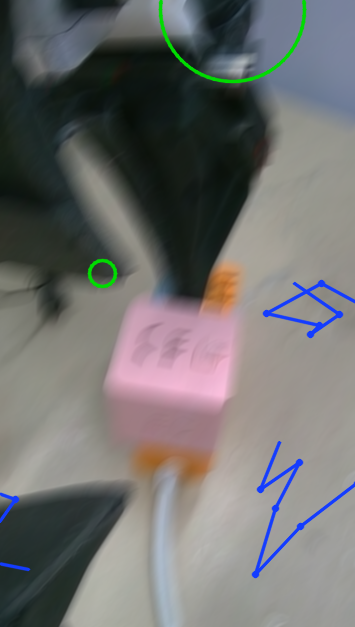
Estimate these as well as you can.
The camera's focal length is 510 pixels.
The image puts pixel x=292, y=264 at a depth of 43.9 centimeters.
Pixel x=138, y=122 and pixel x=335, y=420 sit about 23.1 centimeters from each other.
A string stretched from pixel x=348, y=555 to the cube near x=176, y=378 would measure 15.2 centimeters.
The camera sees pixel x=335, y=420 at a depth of 33.5 centimeters.
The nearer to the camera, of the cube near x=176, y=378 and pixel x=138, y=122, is pixel x=138, y=122.
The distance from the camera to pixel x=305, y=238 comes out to 46.3 centimeters.
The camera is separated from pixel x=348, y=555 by 27.3 centimeters.
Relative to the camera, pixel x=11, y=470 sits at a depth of 30.1 centimeters.
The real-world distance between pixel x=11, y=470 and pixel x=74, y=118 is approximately 20.1 centimeters.
